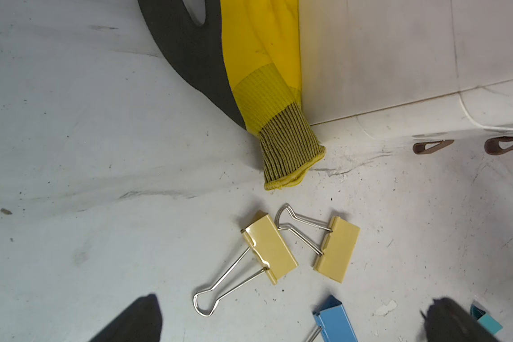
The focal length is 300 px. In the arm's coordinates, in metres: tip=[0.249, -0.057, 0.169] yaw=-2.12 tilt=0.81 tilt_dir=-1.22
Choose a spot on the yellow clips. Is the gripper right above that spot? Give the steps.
Yellow clips: pixel (270, 249)
Going straight down, the gripper lands at: (184, 241)
Offset right in the picture ≈ 0.065 m
Offset up in the picture ≈ -0.010 m
Picture right, in the arm's axes = (cos(yaw), sin(yaw)) = (cos(-2.12), sin(-2.12)) = (-0.522, -0.853)
Picture up, in the arm's axes = (-sin(yaw), cos(yaw)) = (0.853, -0.522)
Move = offset right · picture right + offset up · picture up = 0.065 · (-0.522, -0.853) + (-0.010) · (0.853, -0.522) = (-0.042, -0.050) m
New position = tip + move = (0.249, -0.057) + (-0.042, -0.050) = (0.207, -0.107) m
Length of the move = √((-0.042)² + (-0.050)²) = 0.065 m
Lined up (within 0.02 m)? 0.065 ≥ 0.02, so no
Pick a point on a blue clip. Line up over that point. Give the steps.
Blue clip: pixel (336, 328)
Going straight down, the gripper lands at: (184, 241)
Offset right in the picture ≈ 0.137 m
Offset up in the picture ≈ -0.084 m
Picture right, in the arm's axes = (cos(yaw), sin(yaw)) = (cos(-2.12), sin(-2.12)) = (-0.522, -0.853)
Picture up, in the arm's axes = (-sin(yaw), cos(yaw)) = (0.853, -0.522)
Move = offset right · picture right + offset up · picture up = 0.137 · (-0.522, -0.853) + (-0.084) · (0.853, -0.522) = (-0.143, -0.073) m
New position = tip + move = (0.249, -0.057) + (-0.143, -0.073) = (0.106, -0.130) m
Length of the move = √((-0.143)² + (-0.073)²) = 0.161 m
Lined up before the move (within 0.02 m)? 0.161 ≥ 0.02, so no
